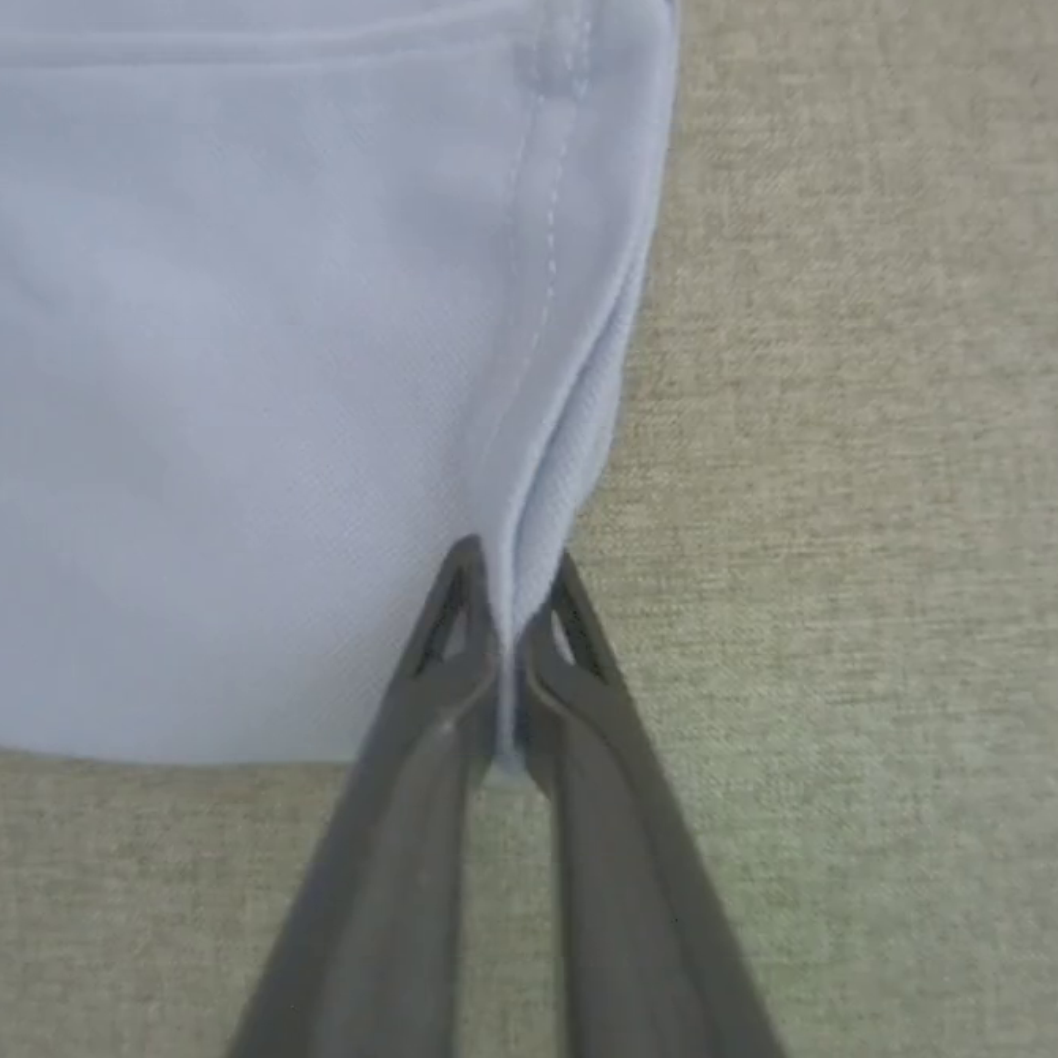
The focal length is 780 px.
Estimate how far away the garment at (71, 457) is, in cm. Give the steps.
Real size: about 11.1 cm
Edges: (61, 11), (79, 753)
Size in the image = sqrt((79 - 61)^2 + (753 - 11)^2) = 742 px
Depth = focal length * real size / size in the image = 780 * 11.1 / 742 = 11.7 cm
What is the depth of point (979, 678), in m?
0.109
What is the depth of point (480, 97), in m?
0.112
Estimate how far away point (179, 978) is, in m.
0.112
